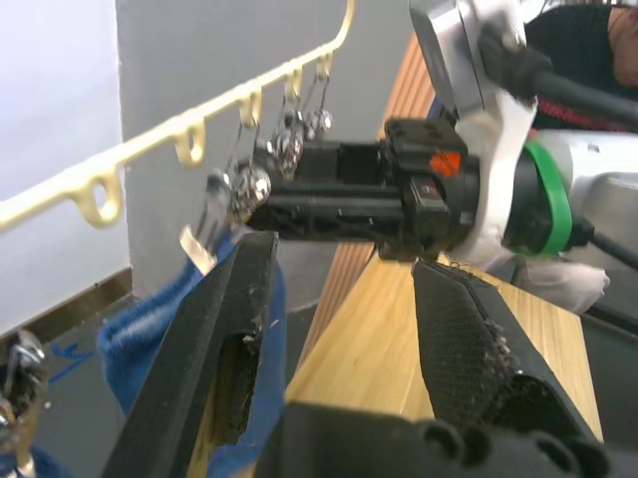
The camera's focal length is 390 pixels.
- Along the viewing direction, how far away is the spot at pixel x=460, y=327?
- Roughly 0.076 metres.
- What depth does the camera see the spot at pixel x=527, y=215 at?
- Roughly 0.147 metres.
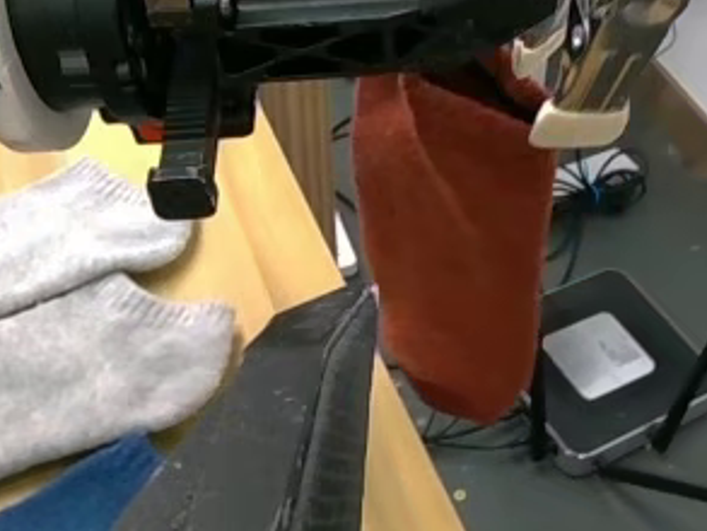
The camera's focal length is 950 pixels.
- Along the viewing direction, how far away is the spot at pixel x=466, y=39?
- Roughly 0.208 metres.
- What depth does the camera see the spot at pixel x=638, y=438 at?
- Roughly 1.020 metres.
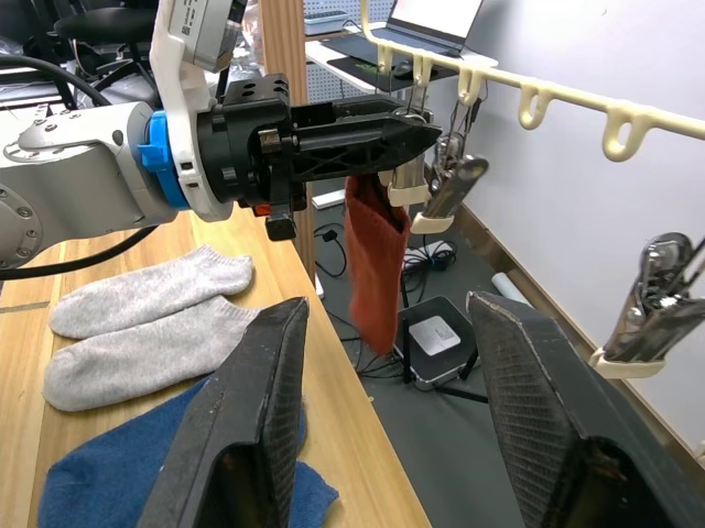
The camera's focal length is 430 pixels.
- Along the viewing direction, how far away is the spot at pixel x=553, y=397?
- Roughly 0.064 metres.
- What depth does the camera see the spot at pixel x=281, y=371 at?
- Roughly 0.072 metres.
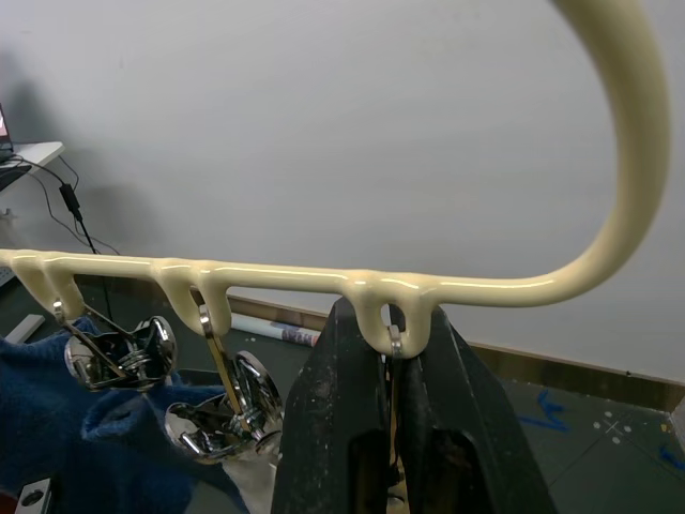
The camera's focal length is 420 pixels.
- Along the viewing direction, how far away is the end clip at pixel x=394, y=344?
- Roughly 0.073 metres.
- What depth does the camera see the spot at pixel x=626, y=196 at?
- Roughly 0.060 metres.
